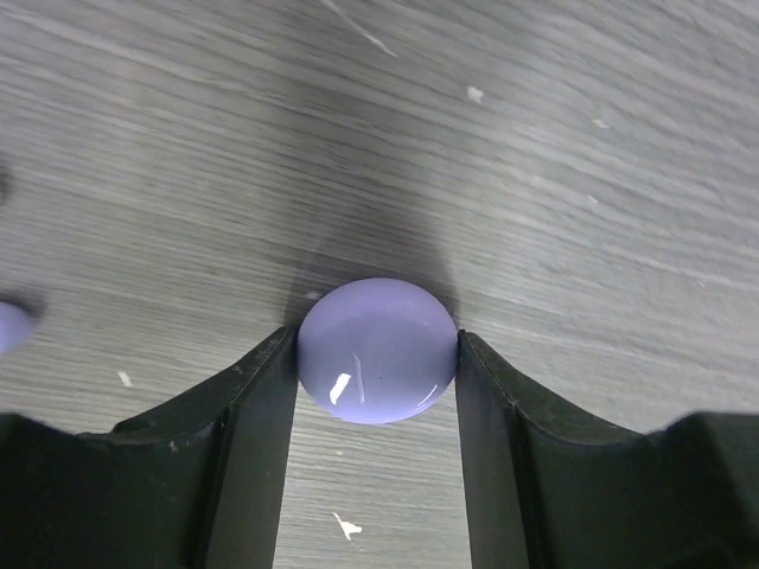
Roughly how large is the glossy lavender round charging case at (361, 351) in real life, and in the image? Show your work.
Real size ≈ 4.6 cm
Edges: (297, 351), (457, 351)
Apparent size = 457 - 297 = 160 px
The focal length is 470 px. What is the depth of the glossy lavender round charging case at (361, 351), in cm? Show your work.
Distance = focal length × real size / apparent size = 470 × 4.6 / 160 = 13.5 cm
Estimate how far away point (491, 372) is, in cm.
10.5
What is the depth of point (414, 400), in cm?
13.5
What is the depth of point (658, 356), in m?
0.175
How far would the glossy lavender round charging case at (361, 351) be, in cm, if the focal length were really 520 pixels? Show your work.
Distance = focal length × real size / apparent size = 520 × 4.6 / 160 = 14.9 cm
